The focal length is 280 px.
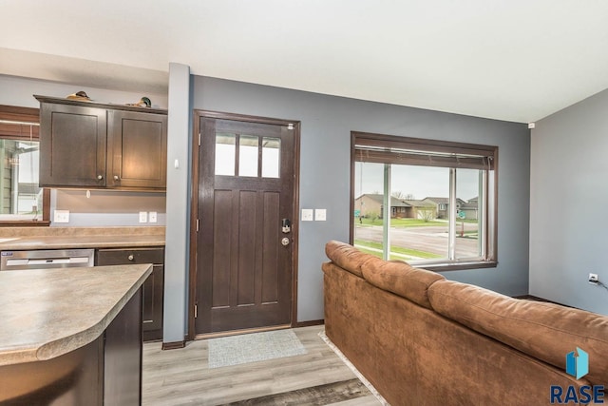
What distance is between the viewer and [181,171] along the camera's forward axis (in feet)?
8.41

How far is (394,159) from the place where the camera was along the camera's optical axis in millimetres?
3492

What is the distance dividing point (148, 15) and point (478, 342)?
2.81 meters

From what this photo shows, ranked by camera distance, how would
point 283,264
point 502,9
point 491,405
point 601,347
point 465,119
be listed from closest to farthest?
point 601,347
point 491,405
point 502,9
point 283,264
point 465,119

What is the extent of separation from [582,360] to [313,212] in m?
2.35

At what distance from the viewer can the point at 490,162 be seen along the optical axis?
12.8 feet

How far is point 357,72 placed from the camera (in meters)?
2.73

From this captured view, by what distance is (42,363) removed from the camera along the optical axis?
2.74 feet

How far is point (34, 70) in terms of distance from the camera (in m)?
2.67

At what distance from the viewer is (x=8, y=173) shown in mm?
2838

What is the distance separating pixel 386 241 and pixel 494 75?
218cm

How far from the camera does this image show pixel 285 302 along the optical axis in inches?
117

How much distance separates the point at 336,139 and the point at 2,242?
329cm

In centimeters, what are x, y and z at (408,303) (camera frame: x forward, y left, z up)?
(157, -59, -57)

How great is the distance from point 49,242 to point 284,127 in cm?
240

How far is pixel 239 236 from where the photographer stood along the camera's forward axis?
284cm

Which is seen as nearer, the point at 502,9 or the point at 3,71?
the point at 502,9

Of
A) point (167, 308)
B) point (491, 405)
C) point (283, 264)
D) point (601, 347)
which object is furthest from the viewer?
point (283, 264)

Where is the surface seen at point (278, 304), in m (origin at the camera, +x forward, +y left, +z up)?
(2.94, 0.27, -1.08)

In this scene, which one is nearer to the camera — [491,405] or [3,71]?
[491,405]

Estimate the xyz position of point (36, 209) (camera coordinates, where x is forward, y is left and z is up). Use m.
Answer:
(2.89, 2.80, -0.07)

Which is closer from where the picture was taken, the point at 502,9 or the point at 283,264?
the point at 502,9

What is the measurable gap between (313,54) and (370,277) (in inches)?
77.0
